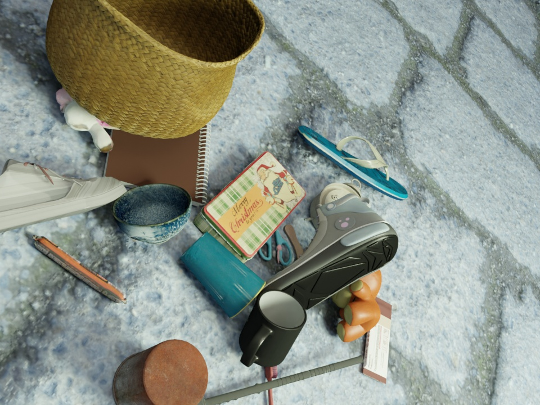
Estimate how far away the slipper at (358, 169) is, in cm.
107.6
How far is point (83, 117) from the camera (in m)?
0.775
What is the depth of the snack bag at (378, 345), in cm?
95.9
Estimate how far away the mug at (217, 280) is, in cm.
79.4
